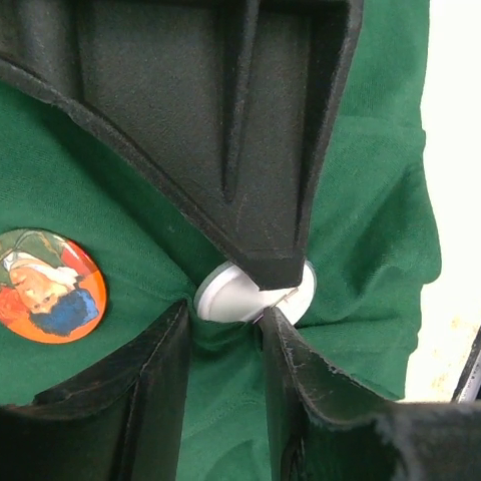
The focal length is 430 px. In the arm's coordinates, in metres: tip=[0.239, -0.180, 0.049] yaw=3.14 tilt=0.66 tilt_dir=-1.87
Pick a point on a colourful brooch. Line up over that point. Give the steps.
Colourful brooch: at (41, 286)
Where the gripper would land: (224, 307)
Gap right in the image: about -0.063 m
Gap up in the image: about 0.007 m
Image right, in the arm's axes = (cos(yaw), sin(yaw)) = (cos(3.14), sin(3.14)) = (-1.000, 0.002)
Image up, in the arm's axes = (-sin(yaw), cos(yaw)) = (-0.002, -1.000)
Move = gap right * image right + gap up * image up = -0.063 * (-1.000, 0.002) + 0.007 * (-0.002, -1.000) = (0.063, -0.007) m
Goal = tip + move = (0.239, -0.180) + (0.063, -0.007) = (0.302, -0.187) m
Length of the move = sqrt(0.063^2 + (-0.007)^2) = 0.063 m
Lined up before the move (within 0.02 m)? 0.063 >= 0.02, so no
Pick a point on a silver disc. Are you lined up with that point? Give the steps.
Silver disc: at (227, 297)
Where the gripper would land: (224, 307)
Gap right in the image: about 0.001 m
Gap up in the image: about 0.004 m
Image right, in the arm's axes = (cos(yaw), sin(yaw)) = (cos(3.14), sin(3.14)) = (-1.000, 0.002)
Image up, in the arm's axes = (-sin(yaw), cos(yaw)) = (-0.002, -1.000)
Move = gap right * image right + gap up * image up = 0.001 * (-1.000, 0.002) + 0.004 * (-0.002, -1.000) = (-0.001, -0.004) m
Goal = tip + move = (0.239, -0.180) + (-0.001, -0.004) = (0.238, -0.184) m
Length of the move = sqrt((-0.001)^2 + (-0.004)^2) = 0.004 m
Lined up (within 0.02 m)? 0.004 < 0.02, so yes
